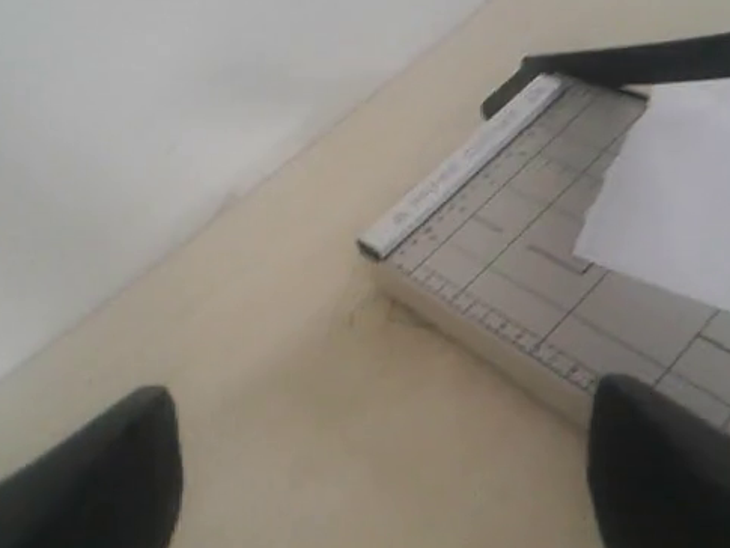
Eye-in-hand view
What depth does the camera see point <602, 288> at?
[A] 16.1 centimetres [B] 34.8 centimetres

[B] 34.8 centimetres

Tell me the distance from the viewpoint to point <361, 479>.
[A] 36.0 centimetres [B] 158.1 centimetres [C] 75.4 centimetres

[A] 36.0 centimetres

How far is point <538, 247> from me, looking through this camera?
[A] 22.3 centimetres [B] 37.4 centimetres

[B] 37.4 centimetres

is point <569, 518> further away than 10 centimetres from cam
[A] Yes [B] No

[A] Yes

